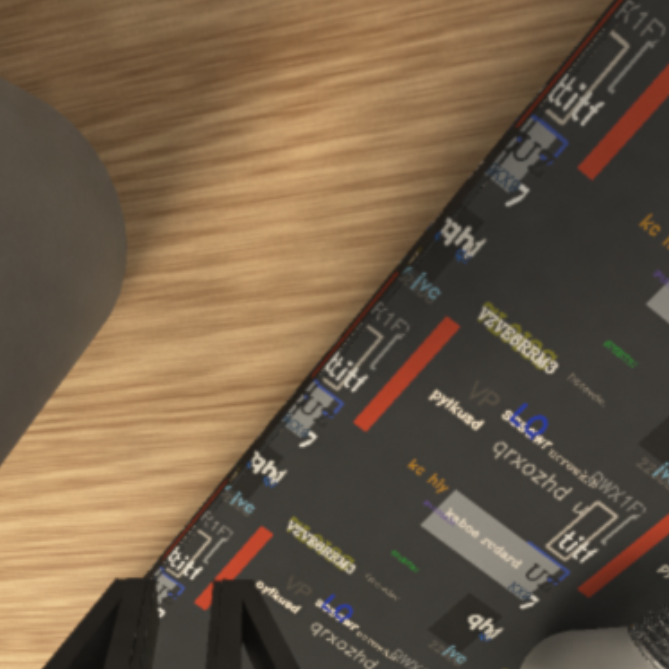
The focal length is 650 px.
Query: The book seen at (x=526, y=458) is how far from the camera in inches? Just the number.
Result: 4.7
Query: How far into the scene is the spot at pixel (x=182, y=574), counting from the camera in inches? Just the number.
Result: 5.2
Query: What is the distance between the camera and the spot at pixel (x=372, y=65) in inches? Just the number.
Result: 4.6
